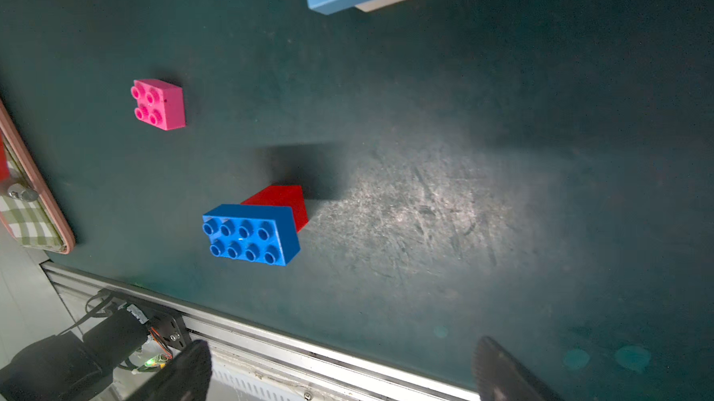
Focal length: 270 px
> So is the blue brick at (251, 232) left of the fingers, or right of them?
left
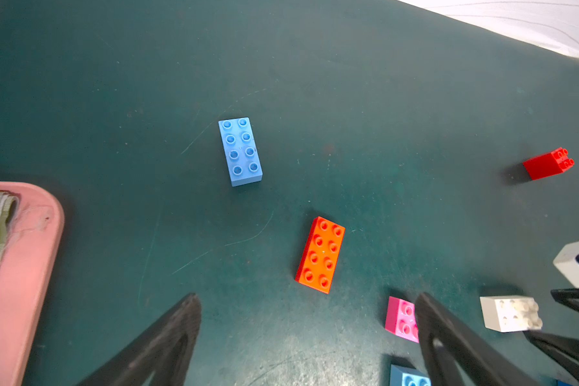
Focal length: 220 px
> So is the pink square brick at (401, 324) left of the fingers, or right of them?
right
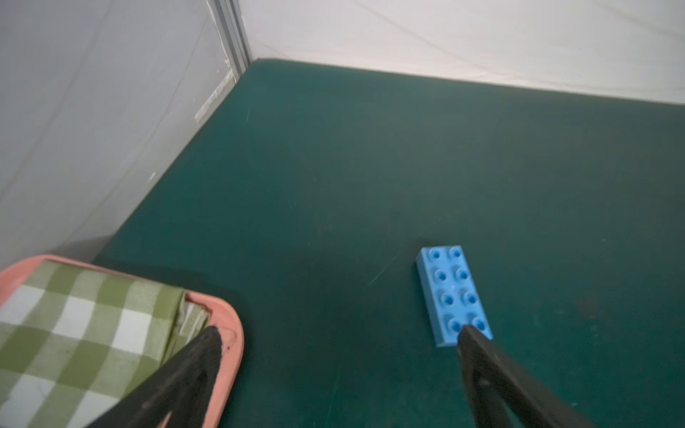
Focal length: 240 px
> So is the blue brick left of the fingers, or right of them?
right
